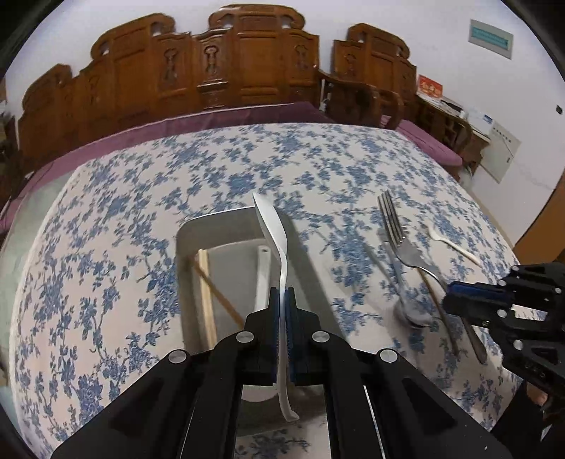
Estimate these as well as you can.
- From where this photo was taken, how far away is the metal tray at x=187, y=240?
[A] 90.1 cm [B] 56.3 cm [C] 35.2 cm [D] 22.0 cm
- D
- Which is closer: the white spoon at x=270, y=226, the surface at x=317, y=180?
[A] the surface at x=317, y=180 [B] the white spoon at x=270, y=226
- B
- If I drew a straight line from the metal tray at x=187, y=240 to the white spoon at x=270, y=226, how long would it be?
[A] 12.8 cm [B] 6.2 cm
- A
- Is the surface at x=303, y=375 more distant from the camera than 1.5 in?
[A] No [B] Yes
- B
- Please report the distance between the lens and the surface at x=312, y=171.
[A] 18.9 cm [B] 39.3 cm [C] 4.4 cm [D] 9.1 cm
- B
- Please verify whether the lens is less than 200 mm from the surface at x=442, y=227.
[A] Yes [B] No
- B
